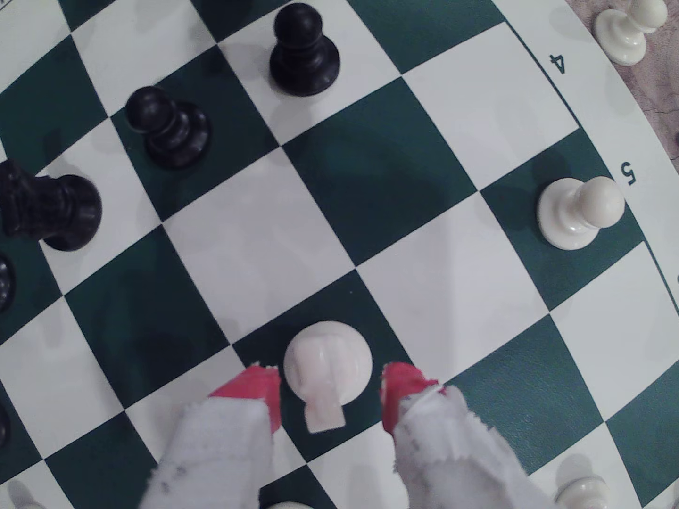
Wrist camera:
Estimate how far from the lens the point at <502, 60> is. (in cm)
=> 14.9 centimetres or so.
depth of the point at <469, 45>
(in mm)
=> Somewhere near 149 millimetres.
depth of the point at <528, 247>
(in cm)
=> 14.5 centimetres, roughly.
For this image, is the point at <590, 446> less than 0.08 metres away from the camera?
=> No
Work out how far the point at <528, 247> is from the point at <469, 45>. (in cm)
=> I get 5.8 centimetres.
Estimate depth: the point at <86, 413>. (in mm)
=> I'd say 147 millimetres.
